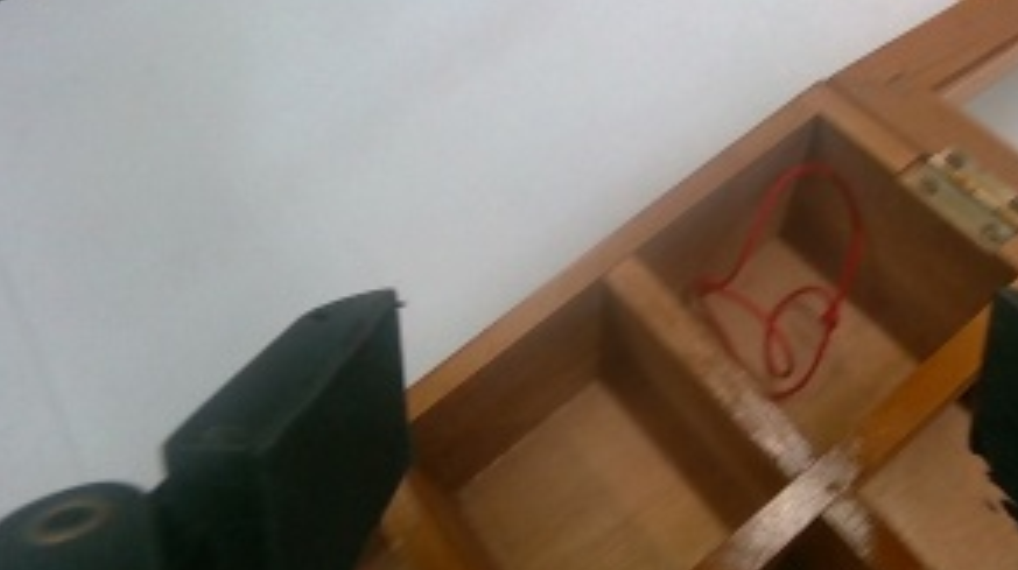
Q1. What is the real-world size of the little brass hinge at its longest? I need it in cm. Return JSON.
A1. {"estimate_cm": 2.5}

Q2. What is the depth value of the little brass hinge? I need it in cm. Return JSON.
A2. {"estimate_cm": 16.1}

